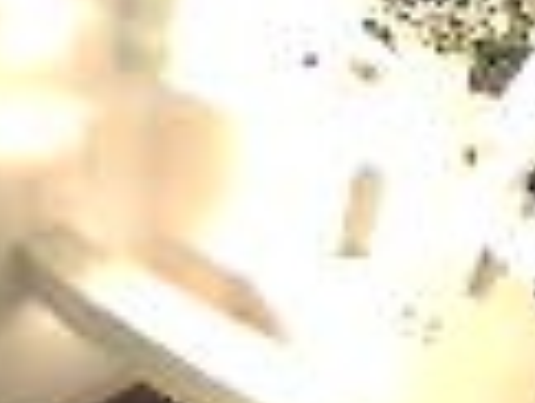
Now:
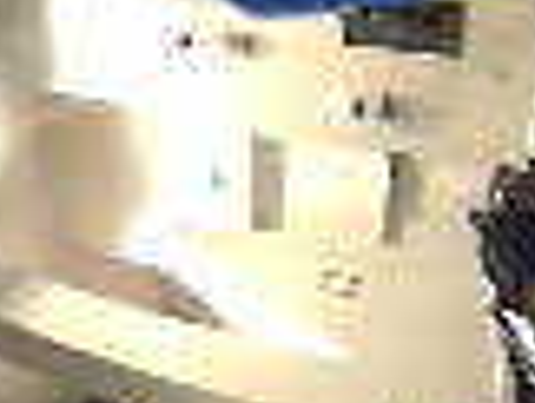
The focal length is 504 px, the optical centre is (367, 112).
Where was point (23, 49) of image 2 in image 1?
[145, 34]
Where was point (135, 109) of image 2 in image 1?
[243, 115]
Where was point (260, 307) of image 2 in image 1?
[332, 333]
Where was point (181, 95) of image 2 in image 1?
[292, 110]
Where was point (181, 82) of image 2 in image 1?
[295, 97]
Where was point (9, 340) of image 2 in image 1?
[80, 312]
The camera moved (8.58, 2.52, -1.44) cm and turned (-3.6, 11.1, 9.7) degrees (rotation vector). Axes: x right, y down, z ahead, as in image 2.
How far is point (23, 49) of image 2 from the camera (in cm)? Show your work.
Same point in image 1: (145, 34)
Lens distortion: too large to triangulate
Depth: about 307.4 cm
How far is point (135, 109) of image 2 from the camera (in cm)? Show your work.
Same point in image 1: (243, 115)
Lens distortion: too large to triangulate
Depth: about 315.6 cm
